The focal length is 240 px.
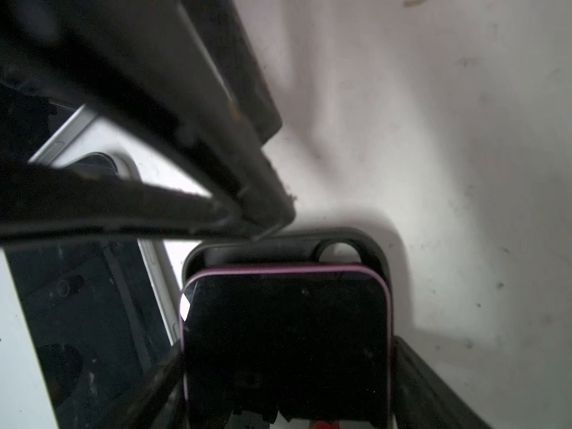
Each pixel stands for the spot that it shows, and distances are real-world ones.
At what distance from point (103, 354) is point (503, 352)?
173mm

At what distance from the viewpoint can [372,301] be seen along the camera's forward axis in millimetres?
81

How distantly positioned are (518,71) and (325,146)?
73mm

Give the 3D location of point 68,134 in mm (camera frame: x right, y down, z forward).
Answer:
(-100, -35, 112)

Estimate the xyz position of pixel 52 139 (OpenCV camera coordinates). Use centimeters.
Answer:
(-10.7, -3.2, 11.2)

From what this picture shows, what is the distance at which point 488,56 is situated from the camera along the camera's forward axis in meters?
0.085

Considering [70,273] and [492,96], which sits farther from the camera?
[70,273]

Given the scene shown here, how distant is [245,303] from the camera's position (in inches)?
3.33

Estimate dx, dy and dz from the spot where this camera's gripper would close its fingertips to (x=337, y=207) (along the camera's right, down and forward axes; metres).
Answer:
(0.020, -0.052, 0.003)

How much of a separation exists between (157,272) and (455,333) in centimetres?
13.1

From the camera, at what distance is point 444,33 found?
8.7cm

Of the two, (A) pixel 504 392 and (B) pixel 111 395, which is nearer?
(A) pixel 504 392

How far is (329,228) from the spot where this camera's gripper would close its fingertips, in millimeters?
47

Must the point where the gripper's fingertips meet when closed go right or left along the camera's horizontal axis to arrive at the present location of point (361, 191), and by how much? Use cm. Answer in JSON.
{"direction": "right", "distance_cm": 3.0}

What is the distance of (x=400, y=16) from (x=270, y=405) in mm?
141

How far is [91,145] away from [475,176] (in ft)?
0.541

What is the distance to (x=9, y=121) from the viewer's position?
0.112m

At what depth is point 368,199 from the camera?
0.096m

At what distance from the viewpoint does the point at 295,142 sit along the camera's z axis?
0.099m

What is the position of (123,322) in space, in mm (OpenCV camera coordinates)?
(-75, 46, 113)

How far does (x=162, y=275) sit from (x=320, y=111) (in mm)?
100

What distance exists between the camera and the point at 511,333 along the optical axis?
0.092 metres

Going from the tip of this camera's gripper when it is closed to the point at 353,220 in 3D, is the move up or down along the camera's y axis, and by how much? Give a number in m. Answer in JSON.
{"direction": "up", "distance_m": 0.047}

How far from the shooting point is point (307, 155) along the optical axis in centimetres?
9.8

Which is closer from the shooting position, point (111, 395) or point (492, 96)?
point (492, 96)
